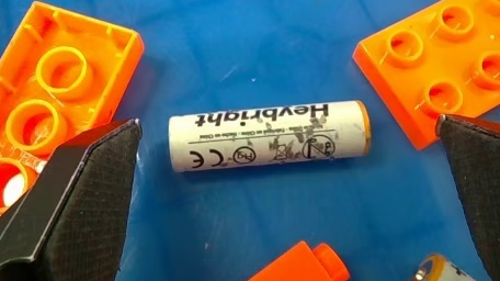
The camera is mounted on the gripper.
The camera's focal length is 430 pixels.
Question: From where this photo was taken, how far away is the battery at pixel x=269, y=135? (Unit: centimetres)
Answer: About 10.5 centimetres.

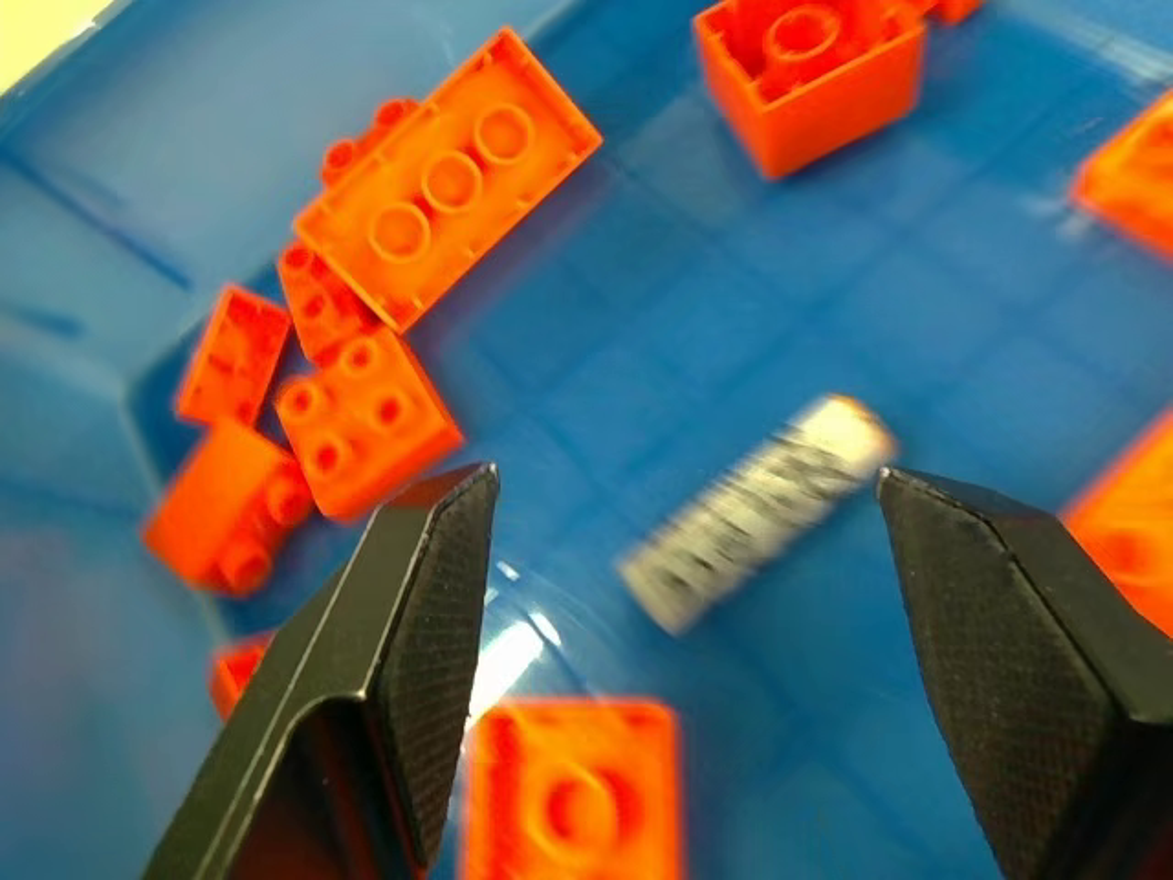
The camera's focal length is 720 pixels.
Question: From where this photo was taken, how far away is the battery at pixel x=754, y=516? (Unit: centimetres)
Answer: About 12.5 centimetres.

